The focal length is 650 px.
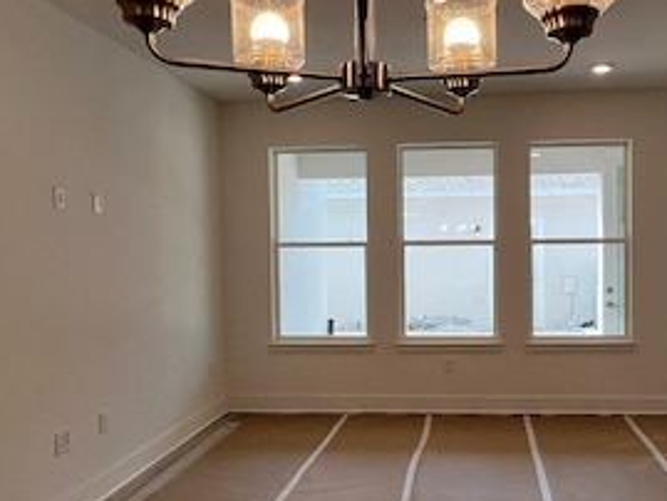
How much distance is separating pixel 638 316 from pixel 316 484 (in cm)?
293

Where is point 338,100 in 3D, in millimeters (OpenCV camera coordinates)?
(89, -1182, 5255)

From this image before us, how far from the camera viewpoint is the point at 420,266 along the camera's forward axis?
536cm

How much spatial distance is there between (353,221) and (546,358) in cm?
198

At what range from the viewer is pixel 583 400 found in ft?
16.2

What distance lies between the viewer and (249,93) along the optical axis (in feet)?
17.0

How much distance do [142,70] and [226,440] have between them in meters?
2.53

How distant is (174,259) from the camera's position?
474 cm

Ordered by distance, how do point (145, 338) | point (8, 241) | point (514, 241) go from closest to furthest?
1. point (8, 241)
2. point (145, 338)
3. point (514, 241)

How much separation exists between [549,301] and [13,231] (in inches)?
150

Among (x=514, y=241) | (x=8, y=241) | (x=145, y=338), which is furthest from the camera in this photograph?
(x=514, y=241)

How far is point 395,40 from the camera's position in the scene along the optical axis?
12.3 feet

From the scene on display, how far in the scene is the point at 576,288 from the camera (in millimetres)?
5135

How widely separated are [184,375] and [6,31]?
255 centimetres

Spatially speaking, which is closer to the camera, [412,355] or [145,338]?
[145,338]

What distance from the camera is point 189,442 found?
4.67 m

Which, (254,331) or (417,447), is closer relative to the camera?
(417,447)

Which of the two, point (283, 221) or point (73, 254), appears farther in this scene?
point (283, 221)

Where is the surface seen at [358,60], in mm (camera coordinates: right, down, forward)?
(73, -447, 1566)

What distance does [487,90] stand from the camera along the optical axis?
4991 millimetres

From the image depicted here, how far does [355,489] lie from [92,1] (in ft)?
9.26

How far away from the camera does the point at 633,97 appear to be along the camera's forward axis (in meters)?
4.88

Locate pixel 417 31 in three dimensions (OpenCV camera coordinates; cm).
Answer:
(50, -120, 359)
